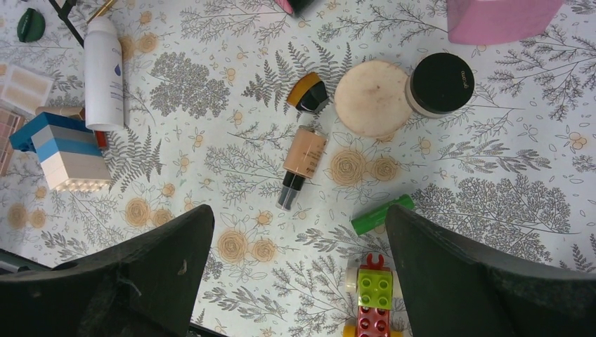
will need to grip the round beige puff, how wide is it
Give it in millimetres.
76 mm
Tell me the width of the black-lidded jar located at (x=439, y=86) in the real world. Give it in millimetres.
61 mm
How far away from the viewer does the black-lidded jar located at (x=439, y=86) sit, in millimetres?
304 mm
Compute the depth of the round beige puff in camera coordinates. Give it in millimetres.
338 mm
